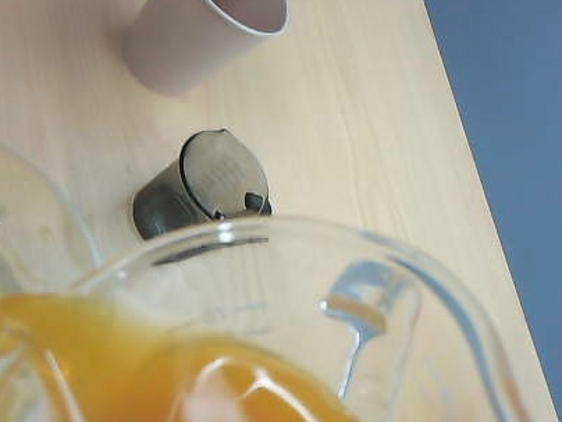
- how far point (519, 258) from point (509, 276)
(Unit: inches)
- As the crow flies, point (519, 258) to point (509, 276) is 0.9 inches.
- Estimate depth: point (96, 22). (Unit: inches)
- The camera sees point (96, 22) at a depth of 16.7 inches.
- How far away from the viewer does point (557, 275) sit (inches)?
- The camera is separated from point (557, 275) by 24.1 inches.
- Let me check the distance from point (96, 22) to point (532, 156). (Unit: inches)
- The distance of point (96, 22) from point (532, 156) is about 17.4 inches.
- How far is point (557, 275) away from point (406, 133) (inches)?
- The estimated distance from point (406, 133) to point (557, 275) is 8.2 inches.
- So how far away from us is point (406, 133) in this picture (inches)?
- The z-distance from the camera to point (406, 133) is 24.5 inches.
